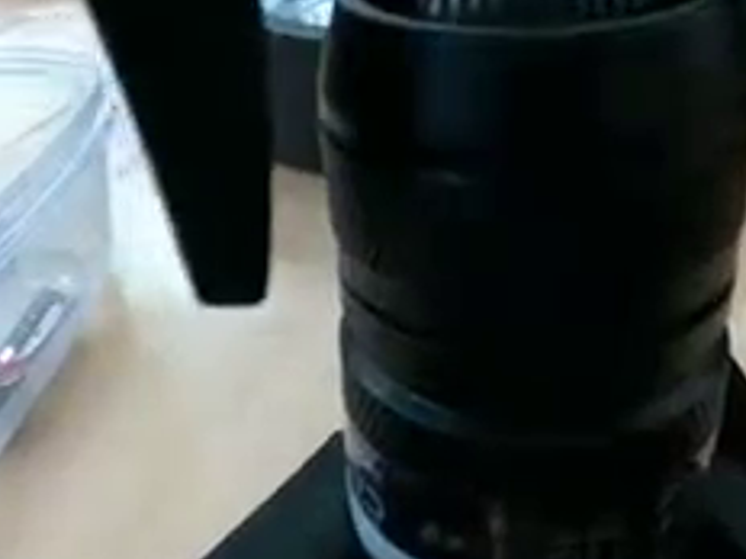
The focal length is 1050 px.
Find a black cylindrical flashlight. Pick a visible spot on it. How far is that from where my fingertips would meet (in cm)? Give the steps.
Where the fingertips would meet: pixel (511, 479), depth ~ 11.0 cm
Black cylindrical flashlight: pixel (538, 110), depth ~ 6.2 cm
Ahead = object depth - fingertip depth = 6.2 - 11.0 = -4.8 cm
Right of the fingertips ~ -0.3 cm
Down from the fingertips ~ -3.0 cm
Distance = sqrt(ahead**2 + right**2 + down**2) = sqrt((-4.8)**2 + (-0.3)**2 + (-3.0)**2) = 5.7 cm
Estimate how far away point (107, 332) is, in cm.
23.1
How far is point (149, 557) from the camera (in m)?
0.173
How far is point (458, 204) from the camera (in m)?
0.065
